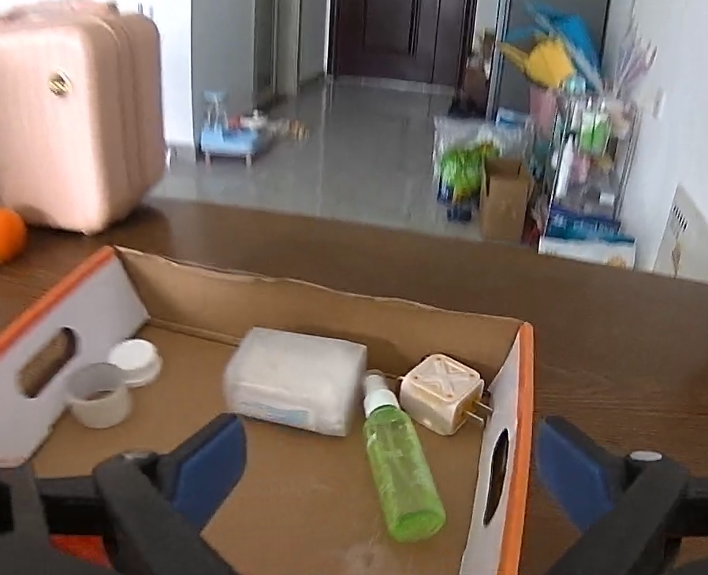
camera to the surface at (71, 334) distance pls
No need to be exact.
The depth is 39 cm.
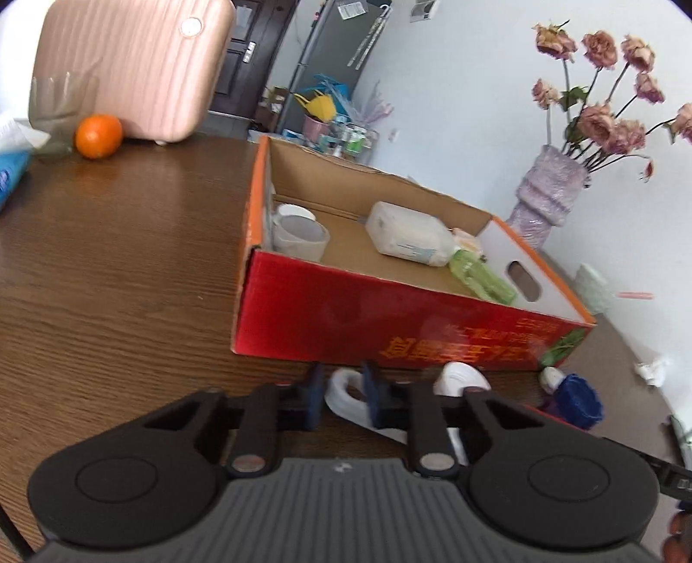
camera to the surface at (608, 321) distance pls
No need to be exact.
The depth is 54 cm.
